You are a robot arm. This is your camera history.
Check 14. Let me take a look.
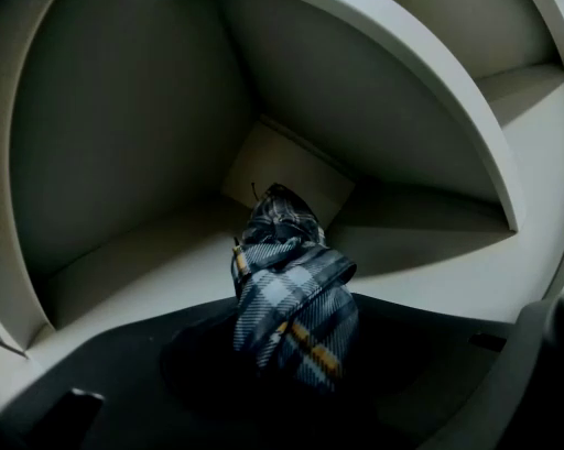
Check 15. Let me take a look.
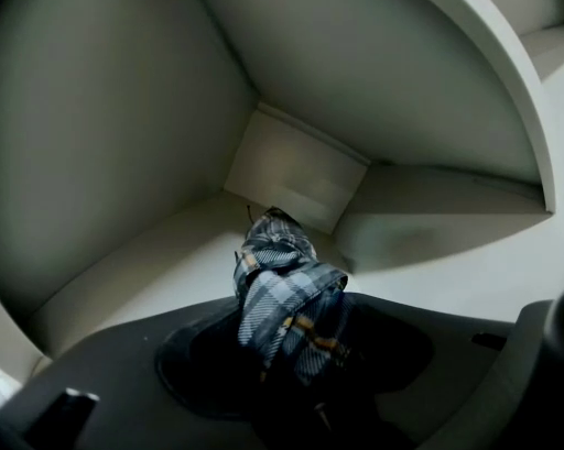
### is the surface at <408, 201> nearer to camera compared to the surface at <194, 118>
no

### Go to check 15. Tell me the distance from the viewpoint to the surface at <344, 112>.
160 mm

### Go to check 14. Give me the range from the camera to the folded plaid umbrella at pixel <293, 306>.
73 mm

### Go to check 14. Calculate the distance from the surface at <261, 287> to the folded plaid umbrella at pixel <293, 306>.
18 mm

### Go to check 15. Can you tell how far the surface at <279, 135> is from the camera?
337 mm

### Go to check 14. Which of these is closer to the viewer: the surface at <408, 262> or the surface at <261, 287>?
the surface at <261, 287>

